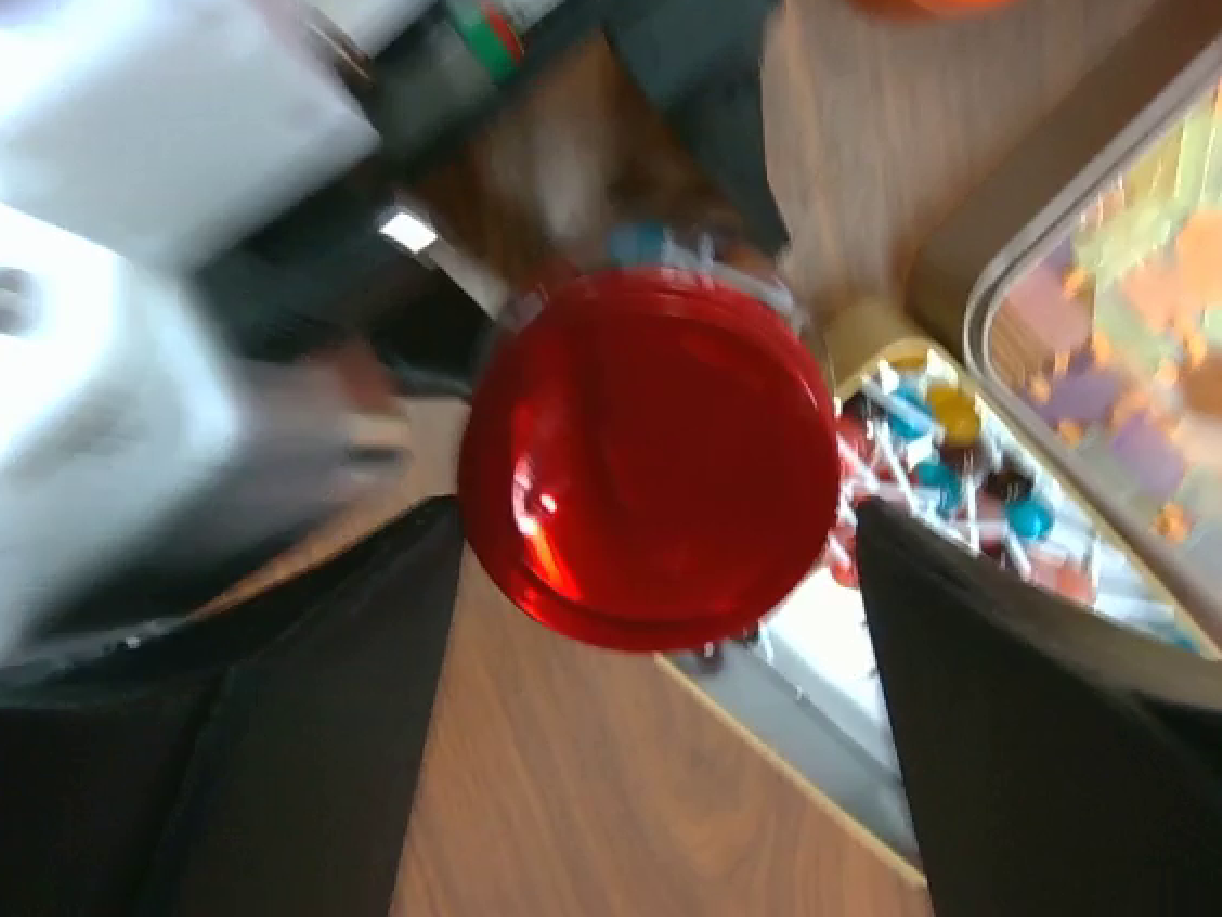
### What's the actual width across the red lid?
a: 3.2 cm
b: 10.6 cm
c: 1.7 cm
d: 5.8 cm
d

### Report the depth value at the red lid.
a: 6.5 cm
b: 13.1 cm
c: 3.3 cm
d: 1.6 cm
b

